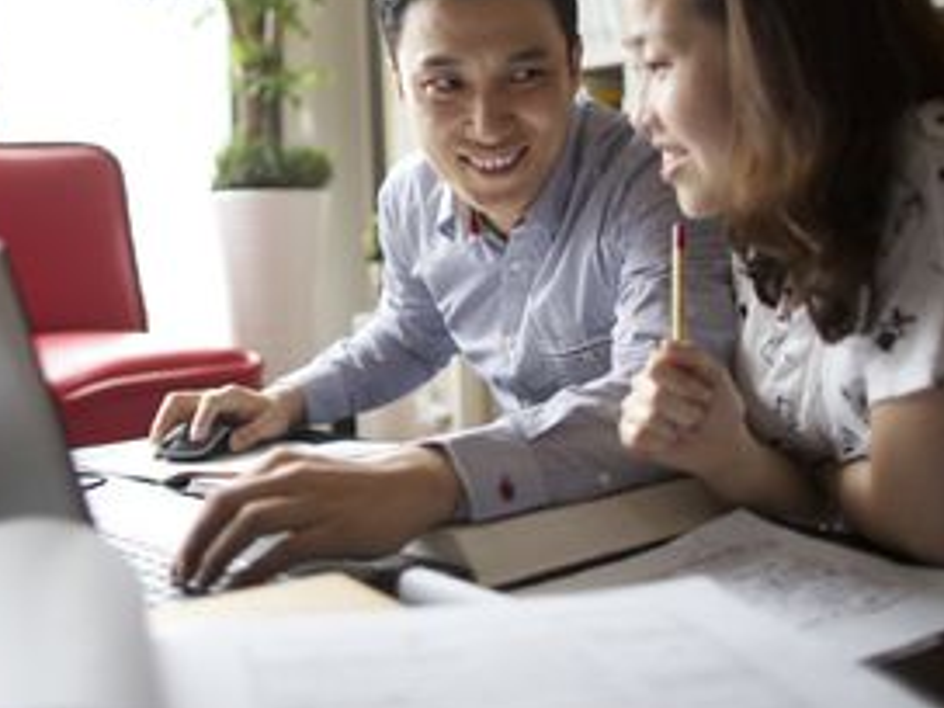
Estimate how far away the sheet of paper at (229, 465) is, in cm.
101.5
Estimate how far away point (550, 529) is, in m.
0.709
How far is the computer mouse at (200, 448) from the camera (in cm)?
106.5
